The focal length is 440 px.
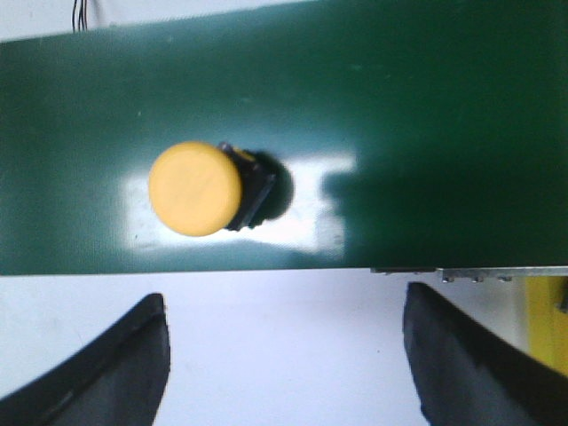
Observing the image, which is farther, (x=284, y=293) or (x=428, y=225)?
(x=284, y=293)

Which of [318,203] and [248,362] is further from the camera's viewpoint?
[248,362]

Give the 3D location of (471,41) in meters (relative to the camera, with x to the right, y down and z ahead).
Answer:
(0.095, -0.081, 0.221)

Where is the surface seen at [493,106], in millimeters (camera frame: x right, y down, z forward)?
(106, -48, 220)

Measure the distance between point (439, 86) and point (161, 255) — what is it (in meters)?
0.177

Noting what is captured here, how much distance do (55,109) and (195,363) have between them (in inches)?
7.80

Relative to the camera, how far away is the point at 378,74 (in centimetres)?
22.9

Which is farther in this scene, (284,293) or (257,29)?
(284,293)

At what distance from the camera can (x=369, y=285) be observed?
0.301 m

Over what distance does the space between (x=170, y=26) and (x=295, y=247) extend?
14.3 cm

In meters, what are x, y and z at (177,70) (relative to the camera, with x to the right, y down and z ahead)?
(-0.059, -0.074, 0.248)

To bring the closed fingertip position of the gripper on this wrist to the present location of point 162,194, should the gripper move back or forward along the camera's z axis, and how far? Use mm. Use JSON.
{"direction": "forward", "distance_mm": 62}

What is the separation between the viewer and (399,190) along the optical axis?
22.8 centimetres

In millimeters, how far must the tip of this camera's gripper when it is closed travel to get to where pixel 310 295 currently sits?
196

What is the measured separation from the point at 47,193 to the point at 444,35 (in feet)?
0.784

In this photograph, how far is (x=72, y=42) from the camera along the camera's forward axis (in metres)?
0.259

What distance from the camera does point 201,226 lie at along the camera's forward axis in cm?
17.7

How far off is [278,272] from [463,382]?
23.3 centimetres

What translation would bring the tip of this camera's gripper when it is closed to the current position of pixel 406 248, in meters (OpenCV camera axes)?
(0.062, -0.008, 0.111)

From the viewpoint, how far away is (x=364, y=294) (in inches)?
11.89

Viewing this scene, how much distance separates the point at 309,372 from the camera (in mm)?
309

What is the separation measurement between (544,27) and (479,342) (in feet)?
0.643

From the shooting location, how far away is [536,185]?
217 mm

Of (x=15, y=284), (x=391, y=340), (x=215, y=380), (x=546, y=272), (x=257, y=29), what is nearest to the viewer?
(x=546, y=272)

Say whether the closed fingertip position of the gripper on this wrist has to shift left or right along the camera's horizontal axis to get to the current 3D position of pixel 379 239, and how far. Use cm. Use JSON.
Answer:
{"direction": "right", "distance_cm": 4.9}

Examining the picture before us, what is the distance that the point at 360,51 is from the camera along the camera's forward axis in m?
0.230

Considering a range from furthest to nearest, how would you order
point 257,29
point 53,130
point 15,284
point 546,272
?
point 15,284 > point 53,130 > point 257,29 > point 546,272
